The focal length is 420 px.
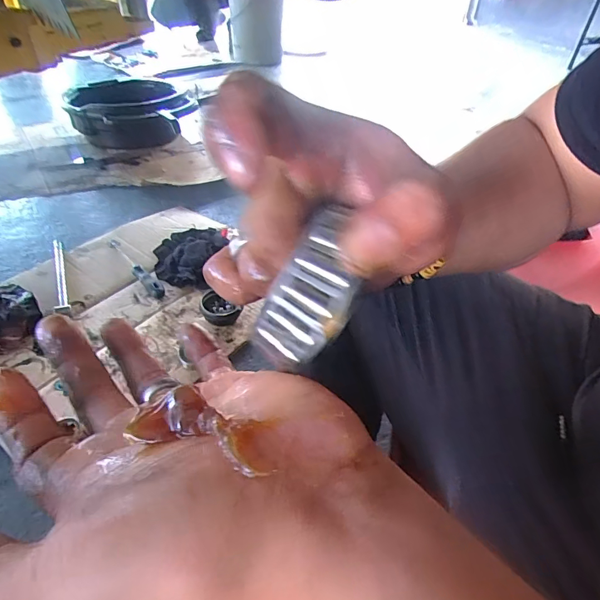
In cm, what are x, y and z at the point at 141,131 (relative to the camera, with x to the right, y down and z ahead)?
(-46.8, -49.8, 122.7)

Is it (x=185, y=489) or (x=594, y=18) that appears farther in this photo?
(x=594, y=18)

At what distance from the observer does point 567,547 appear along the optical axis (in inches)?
10.86

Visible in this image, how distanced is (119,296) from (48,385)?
0.687 feet

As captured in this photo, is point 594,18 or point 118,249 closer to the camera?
point 118,249

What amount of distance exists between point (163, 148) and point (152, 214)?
15.90 inches

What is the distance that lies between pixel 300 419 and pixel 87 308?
0.736 m

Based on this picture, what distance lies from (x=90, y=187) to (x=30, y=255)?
32.3 cm

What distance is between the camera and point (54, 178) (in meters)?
1.120

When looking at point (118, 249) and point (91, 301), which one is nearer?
point (91, 301)

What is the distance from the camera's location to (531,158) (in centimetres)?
30.2

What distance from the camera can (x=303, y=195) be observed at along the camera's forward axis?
0.531ft

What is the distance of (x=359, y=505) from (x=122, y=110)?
1.314 m

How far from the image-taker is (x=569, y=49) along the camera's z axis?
2.240m

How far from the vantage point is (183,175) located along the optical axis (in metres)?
1.177

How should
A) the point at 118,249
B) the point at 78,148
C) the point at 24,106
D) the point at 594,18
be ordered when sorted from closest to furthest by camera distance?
the point at 118,249
the point at 78,148
the point at 24,106
the point at 594,18

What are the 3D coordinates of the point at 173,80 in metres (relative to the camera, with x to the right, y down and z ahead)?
(-0.590, -1.024, 1.942)

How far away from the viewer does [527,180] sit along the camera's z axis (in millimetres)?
288

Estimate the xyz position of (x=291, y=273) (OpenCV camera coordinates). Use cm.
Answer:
(-0.3, -0.9, 14.2)

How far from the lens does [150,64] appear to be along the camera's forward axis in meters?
2.257

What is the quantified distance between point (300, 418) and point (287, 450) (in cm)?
1.2

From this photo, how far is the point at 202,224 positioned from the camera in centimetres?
97.3

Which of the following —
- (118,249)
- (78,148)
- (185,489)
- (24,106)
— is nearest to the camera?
(185,489)
